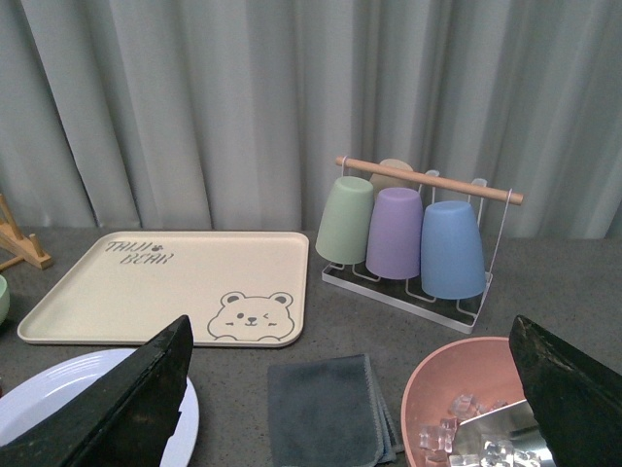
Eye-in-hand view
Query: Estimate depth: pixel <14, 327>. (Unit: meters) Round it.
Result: 0.53 meters.
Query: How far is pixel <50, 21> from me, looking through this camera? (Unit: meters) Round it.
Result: 0.56 meters.
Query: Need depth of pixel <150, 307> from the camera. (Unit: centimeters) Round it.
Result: 56 centimeters.
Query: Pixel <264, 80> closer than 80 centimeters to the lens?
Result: Yes.
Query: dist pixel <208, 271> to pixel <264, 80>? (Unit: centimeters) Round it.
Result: 32 centimeters.
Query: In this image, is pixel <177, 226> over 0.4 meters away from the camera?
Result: Yes.
